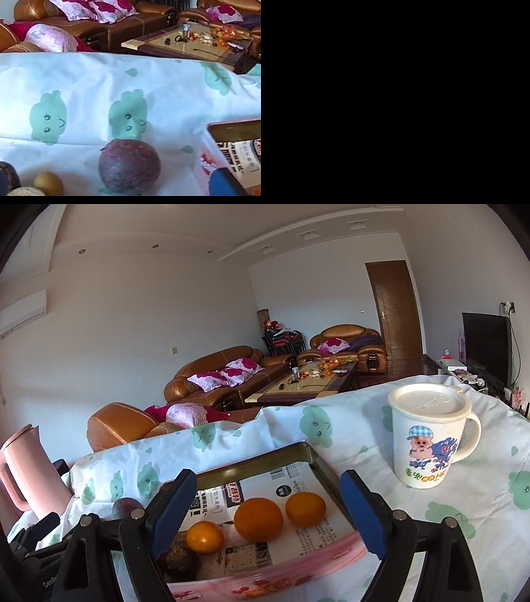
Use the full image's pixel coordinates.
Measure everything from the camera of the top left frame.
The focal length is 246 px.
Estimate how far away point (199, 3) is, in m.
3.563
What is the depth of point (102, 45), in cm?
221.8
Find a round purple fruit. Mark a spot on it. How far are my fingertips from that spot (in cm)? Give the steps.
Where the fingertips would meet: pixel (106, 164), depth ~ 13.1 cm
Round purple fruit: pixel (129, 173), depth ~ 17.6 cm
Forward = object depth - fingertip depth = 17.6 - 13.1 = 4.5 cm
Right of the fingertips ~ 1.7 cm
Down from the fingertips ~ 1.9 cm
Total distance = sqrt(forward**2 + right**2 + down**2) = sqrt(4.5**2 + 1.7**2 + 1.9**2) = 5.2 cm
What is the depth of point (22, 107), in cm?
27.5
